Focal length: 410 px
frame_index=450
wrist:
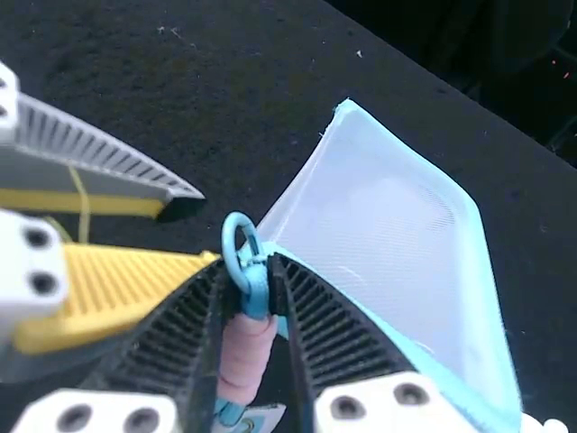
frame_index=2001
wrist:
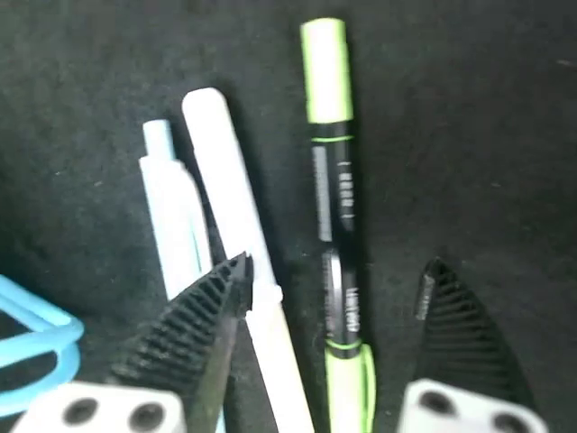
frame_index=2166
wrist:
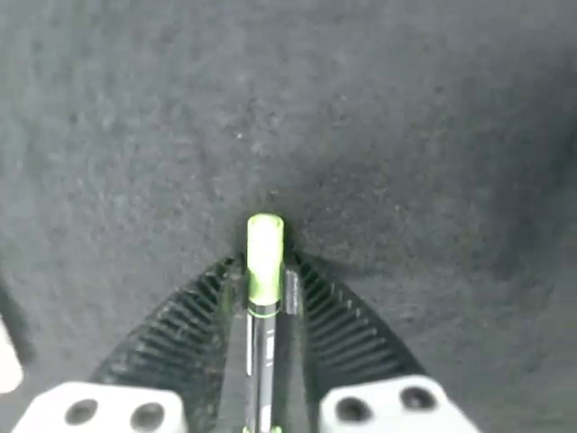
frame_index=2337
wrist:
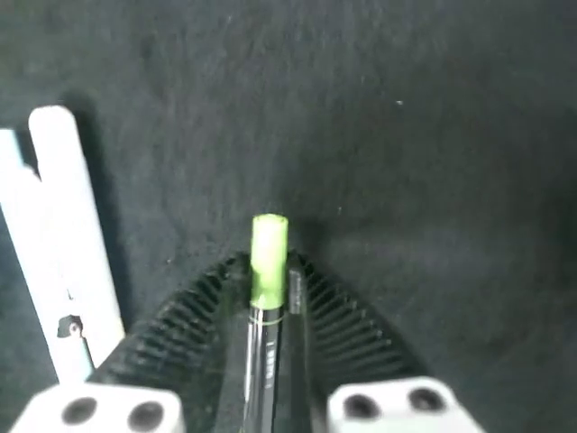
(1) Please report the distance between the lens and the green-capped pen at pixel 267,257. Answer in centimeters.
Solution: 12.1 centimetres
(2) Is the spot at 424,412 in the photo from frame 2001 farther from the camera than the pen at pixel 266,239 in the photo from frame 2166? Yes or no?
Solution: no
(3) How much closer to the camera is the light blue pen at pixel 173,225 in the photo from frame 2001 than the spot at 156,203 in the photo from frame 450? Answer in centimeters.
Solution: 6.0 centimetres
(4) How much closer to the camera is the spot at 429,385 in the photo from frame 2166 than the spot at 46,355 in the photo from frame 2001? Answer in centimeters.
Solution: 7.2 centimetres
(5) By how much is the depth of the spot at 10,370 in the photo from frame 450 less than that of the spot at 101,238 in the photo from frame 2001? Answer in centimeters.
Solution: 5.5 centimetres
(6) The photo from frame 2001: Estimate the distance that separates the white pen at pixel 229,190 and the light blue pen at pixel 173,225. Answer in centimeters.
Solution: 2.2 centimetres
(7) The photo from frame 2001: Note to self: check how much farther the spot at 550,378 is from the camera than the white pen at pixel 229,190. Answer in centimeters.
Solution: 2.2 centimetres
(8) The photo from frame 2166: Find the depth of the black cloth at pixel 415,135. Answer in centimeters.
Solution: 9.7 centimetres
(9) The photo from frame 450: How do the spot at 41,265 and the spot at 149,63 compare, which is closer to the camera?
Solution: the spot at 41,265
